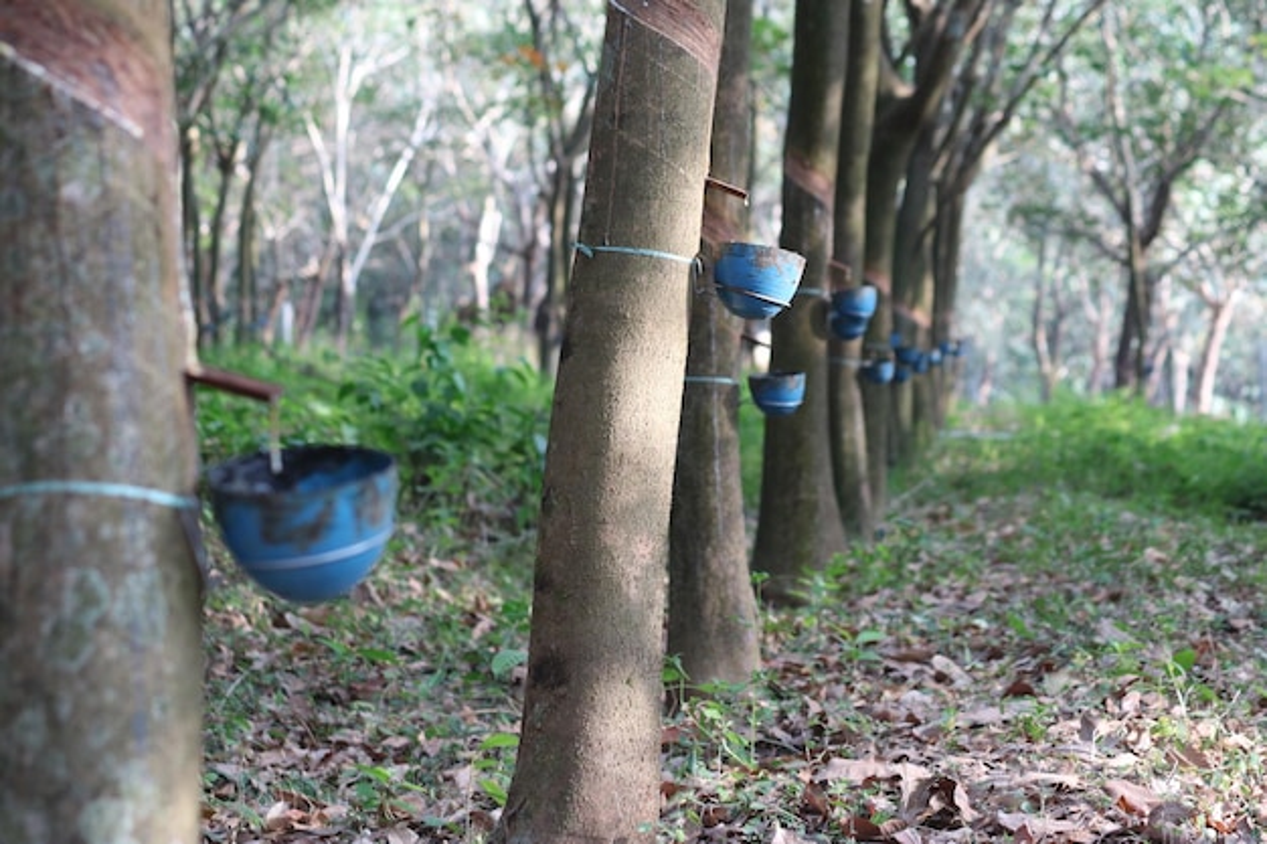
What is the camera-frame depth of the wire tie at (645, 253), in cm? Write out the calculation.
Edge pixels: (573, 248), (700, 260)
True size parallel to the image plane ~ 32.3 cm
Size in pixels = sqrt((700 - 573)**2 + (260 - 248)**2) = 128 px
Focal length ~ 1250 px
Depth = focal length * true size / size in pixels = 1250 * 32.3 / 128 = 315.4 cm
